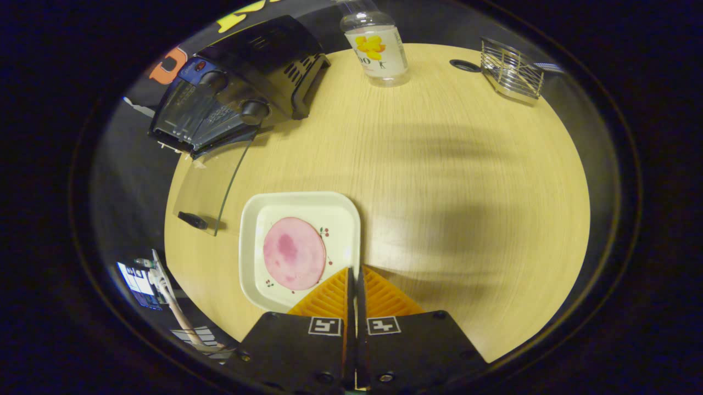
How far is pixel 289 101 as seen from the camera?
0.182 m

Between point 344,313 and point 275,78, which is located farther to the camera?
point 275,78

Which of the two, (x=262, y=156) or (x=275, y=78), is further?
(x=262, y=156)

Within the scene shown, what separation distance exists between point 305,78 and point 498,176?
11.54 inches

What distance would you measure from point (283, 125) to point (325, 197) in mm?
171

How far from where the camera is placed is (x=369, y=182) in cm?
17.0

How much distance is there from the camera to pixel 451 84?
16.7 centimetres

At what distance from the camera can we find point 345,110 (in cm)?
20.5

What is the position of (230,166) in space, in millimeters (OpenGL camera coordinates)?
(-219, 71, -253)

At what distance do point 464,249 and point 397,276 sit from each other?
0.216ft

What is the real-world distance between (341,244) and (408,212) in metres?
0.071

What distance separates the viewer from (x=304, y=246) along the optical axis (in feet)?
0.560

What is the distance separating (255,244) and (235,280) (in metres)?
0.095

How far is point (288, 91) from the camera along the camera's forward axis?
175 mm

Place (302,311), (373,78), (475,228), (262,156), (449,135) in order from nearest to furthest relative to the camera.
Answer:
(302,311)
(475,228)
(449,135)
(373,78)
(262,156)

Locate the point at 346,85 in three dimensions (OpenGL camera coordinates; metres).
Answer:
(-0.012, 0.207, -0.221)

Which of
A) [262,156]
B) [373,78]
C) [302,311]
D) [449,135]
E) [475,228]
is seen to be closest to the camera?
[302,311]

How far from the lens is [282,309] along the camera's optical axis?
6.03 inches

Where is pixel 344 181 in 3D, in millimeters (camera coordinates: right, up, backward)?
(-9, 23, -179)

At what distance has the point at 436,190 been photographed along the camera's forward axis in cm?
14.8

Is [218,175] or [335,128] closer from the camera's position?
[335,128]

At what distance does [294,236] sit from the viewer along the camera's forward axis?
17.7cm

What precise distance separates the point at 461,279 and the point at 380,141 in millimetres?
176
